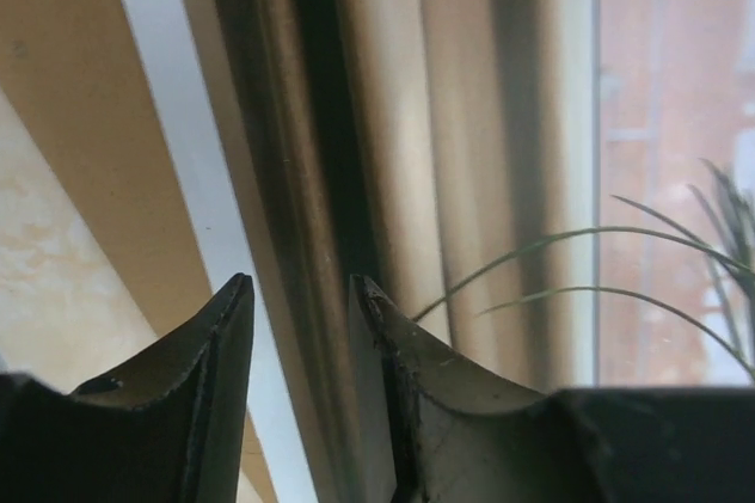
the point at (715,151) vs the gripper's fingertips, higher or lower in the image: Higher.
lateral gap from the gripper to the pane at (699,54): 114 mm to the right.
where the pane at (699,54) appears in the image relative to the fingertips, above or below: Above.
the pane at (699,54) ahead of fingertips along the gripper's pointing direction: 48 mm.
